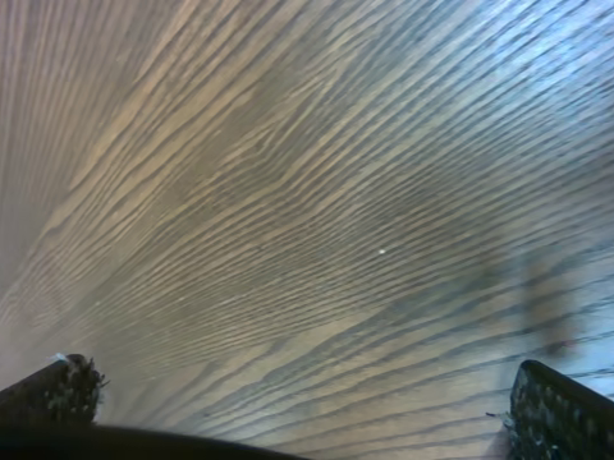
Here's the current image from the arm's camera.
How far into the scene is the spot at pixel <161, 349>, counting from the camera? Measure in cm. Number only.
31.4
Is the gap between the camera and the spot at pixel <214, 339> smaller than 10 cm? Reply YES or NO.
NO
So how far away from us is the spot at pixel <236, 307> in this picture? Measure in cm. Number only.
24.2
Report the point-to-point distance between the spot at pixel <37, 376> and the spot at pixel <236, 307>. Measure in cm. Number only.
16.4
Looking at this photo, what's the depth of the spot at pixel <36, 252>? Measure in cm. Number only.
40.3
